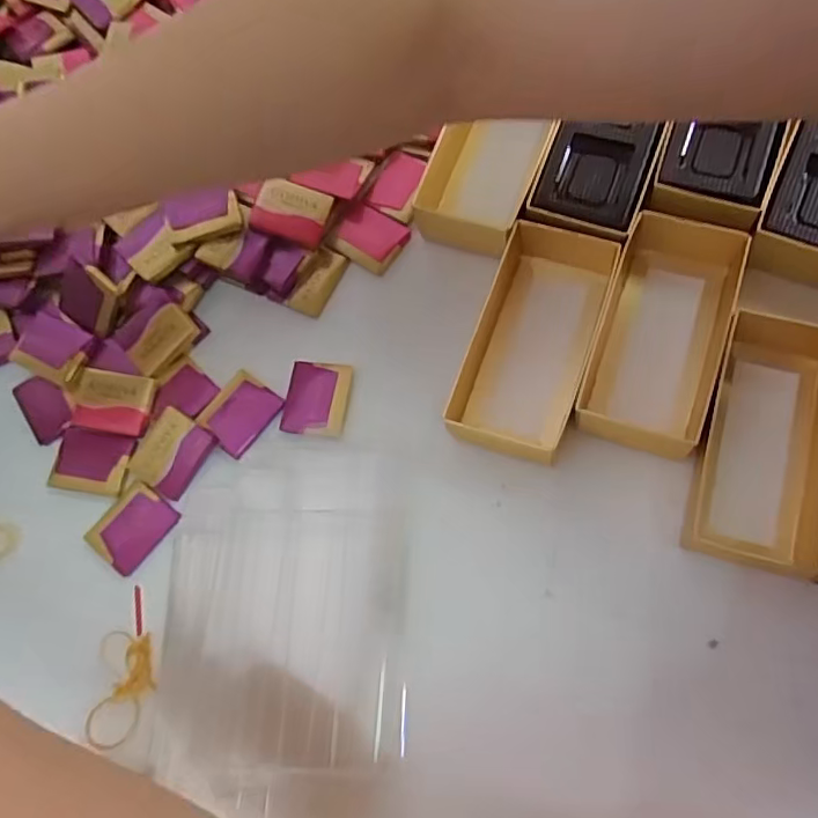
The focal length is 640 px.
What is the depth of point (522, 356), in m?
0.31
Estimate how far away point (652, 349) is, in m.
0.31
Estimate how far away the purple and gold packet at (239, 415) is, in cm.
33.8
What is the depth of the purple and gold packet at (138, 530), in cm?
32.6
